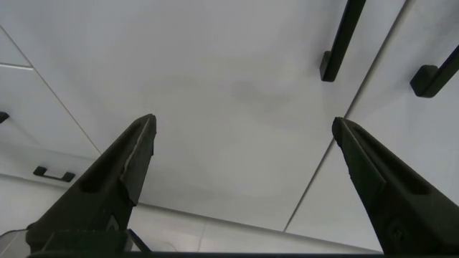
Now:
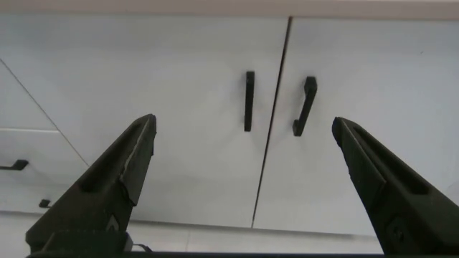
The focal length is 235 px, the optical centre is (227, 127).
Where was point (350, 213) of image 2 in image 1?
hidden
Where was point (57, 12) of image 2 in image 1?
out of view
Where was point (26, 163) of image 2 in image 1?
[7, 116]
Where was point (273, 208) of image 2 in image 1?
[320, 210]
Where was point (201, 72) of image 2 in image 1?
out of view
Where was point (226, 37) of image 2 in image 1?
out of view
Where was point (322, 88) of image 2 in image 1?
out of view
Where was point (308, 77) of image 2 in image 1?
out of view
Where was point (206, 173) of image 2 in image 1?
[235, 149]
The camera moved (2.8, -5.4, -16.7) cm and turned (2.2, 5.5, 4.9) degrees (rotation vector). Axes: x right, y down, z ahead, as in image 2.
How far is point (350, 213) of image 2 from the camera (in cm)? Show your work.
In image 1: hidden, so can't triangulate
Estimated depth ≈ 60.5 cm
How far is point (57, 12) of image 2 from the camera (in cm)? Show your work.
In image 1: out of view, so can't triangulate
Estimated depth ≈ 27.5 cm
